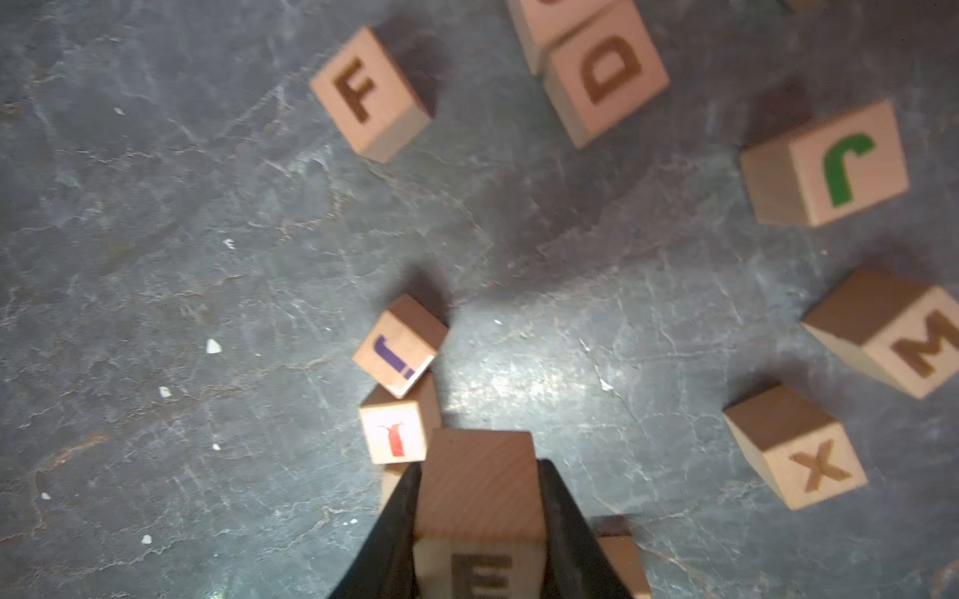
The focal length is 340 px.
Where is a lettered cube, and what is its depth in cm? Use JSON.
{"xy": [824, 171], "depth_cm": 11.3}
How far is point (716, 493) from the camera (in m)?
0.175
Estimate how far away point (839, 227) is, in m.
0.142
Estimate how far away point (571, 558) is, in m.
0.063
